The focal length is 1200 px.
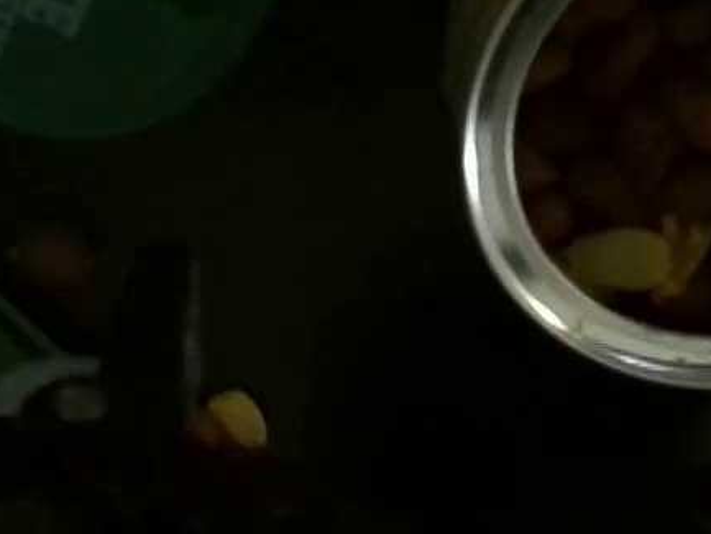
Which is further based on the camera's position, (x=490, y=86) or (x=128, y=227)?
(x=128, y=227)

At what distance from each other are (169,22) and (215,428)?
9.7 cm

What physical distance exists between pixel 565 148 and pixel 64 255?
0.382ft

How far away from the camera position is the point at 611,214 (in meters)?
0.210

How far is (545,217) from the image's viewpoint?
8.27 inches

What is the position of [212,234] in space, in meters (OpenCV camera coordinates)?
(-0.031, -0.007, 0.262)

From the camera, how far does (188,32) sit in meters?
0.240

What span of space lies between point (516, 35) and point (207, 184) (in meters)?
0.095

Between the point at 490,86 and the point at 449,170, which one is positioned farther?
the point at 449,170

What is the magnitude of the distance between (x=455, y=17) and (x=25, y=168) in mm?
99

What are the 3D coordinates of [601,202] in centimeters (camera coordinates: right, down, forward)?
(4.2, -1.1, 21.0)

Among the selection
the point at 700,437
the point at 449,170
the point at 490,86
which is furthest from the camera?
the point at 700,437

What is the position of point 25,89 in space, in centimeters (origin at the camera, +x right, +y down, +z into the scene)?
(-6.9, -3.7, 24.6)

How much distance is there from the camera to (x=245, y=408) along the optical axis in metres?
0.280

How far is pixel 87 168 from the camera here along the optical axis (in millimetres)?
256

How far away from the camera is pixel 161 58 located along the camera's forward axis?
0.794ft

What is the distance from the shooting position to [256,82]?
24.7cm

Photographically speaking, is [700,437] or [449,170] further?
[700,437]

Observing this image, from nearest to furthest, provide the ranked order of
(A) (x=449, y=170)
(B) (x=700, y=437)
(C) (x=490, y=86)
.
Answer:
(C) (x=490, y=86) → (A) (x=449, y=170) → (B) (x=700, y=437)

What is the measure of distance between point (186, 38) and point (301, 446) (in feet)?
0.330

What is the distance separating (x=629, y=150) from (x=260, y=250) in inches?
3.50

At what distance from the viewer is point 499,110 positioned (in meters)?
0.186

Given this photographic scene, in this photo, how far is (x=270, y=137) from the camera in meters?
0.252
